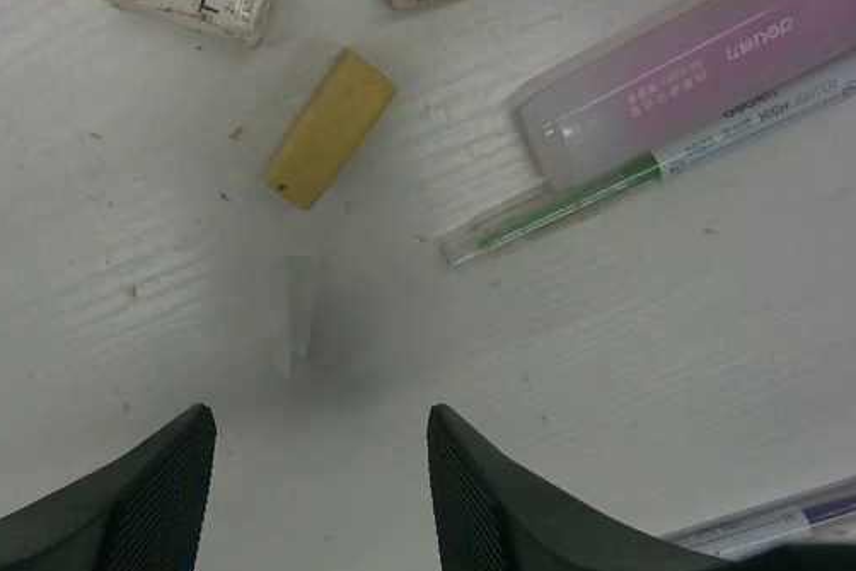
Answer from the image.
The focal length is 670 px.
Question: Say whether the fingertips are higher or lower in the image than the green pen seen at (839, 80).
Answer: lower

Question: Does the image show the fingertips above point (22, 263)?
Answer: no

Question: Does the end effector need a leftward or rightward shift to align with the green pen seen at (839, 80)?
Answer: right

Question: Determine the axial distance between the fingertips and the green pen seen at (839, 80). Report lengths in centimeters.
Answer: about 6.6 cm

